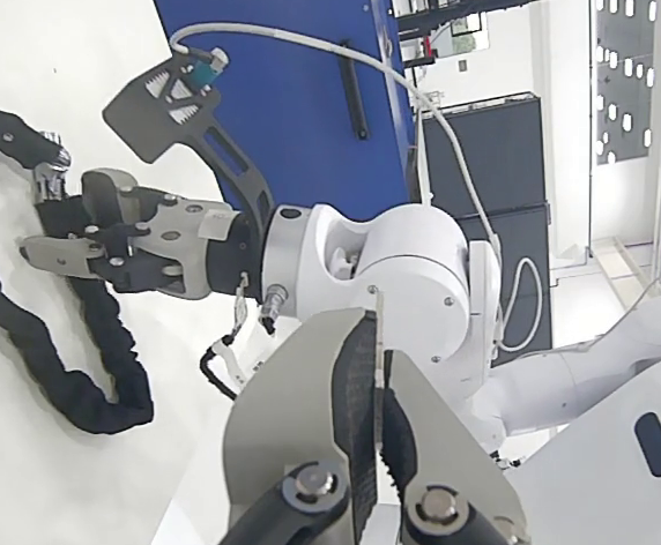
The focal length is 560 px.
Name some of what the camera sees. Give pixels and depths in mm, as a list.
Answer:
- key [380, 394]: 119 mm

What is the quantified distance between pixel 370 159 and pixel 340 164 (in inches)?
1.91

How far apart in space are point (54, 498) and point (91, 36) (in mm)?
387

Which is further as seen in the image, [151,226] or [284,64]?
[284,64]

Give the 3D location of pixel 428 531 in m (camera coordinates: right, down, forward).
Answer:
(0.015, 0.039, 0.079)

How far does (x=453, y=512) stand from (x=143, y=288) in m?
0.320

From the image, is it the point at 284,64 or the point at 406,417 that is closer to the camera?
the point at 406,417

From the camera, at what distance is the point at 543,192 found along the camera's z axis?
12.761 feet

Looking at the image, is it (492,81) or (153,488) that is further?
(492,81)

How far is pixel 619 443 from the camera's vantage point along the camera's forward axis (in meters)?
0.432

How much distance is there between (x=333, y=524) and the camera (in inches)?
3.27

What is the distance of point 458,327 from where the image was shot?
0.329 m

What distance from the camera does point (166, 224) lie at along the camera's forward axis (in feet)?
1.238

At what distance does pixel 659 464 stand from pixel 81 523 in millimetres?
425

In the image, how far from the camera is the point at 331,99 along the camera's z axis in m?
0.879

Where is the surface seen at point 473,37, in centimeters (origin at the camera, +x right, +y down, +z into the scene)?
(149.4, -244.2, 601.5)

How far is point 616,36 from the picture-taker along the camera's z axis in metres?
5.998

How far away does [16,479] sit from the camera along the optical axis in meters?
0.329
